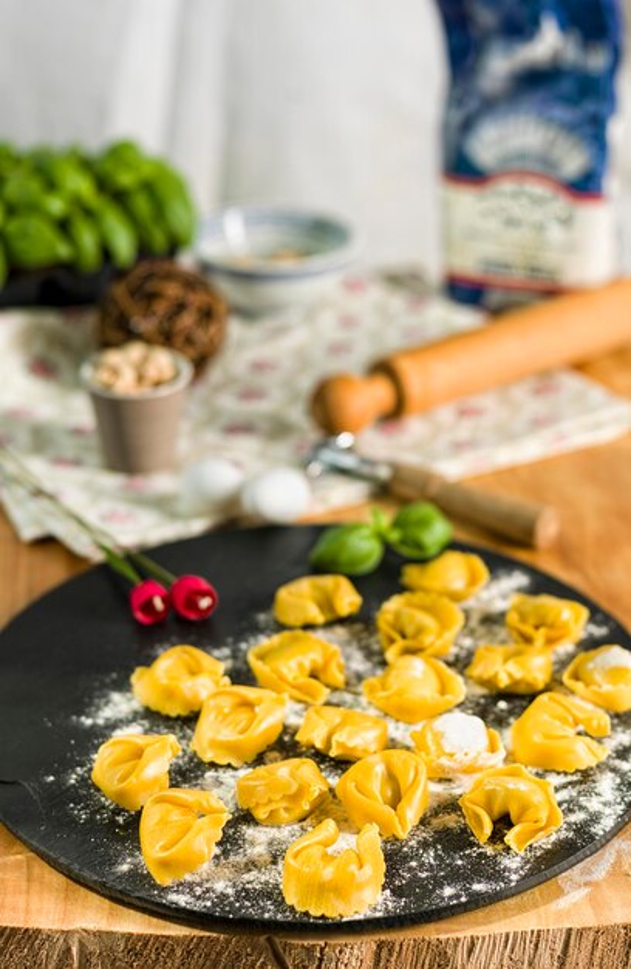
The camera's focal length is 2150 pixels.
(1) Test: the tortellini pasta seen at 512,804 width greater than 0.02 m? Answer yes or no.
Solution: yes
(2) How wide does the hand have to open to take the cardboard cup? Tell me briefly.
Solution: Just about 0.07 m.
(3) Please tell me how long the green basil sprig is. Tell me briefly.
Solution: It's 0.08 m long.
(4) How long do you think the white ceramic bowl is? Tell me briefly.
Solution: About 0.12 m, I think.
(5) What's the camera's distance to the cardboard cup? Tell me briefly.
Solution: Maybe 1.33 m.
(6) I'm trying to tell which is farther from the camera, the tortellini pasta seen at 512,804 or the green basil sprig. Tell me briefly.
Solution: Farther: the green basil sprig
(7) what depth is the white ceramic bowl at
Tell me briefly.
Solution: About 1.59 m from the camera.
